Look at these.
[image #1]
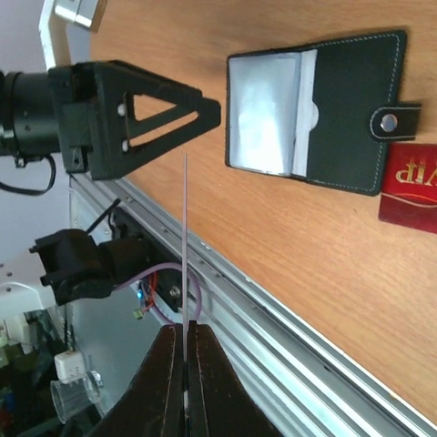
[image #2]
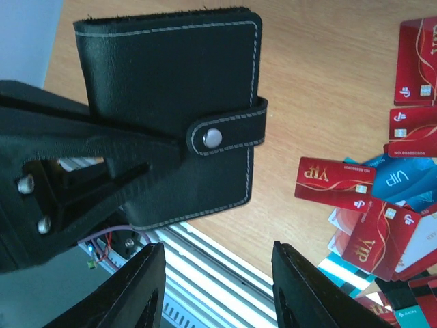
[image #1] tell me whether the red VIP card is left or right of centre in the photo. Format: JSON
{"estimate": "right"}

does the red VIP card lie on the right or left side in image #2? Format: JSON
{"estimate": "right"}

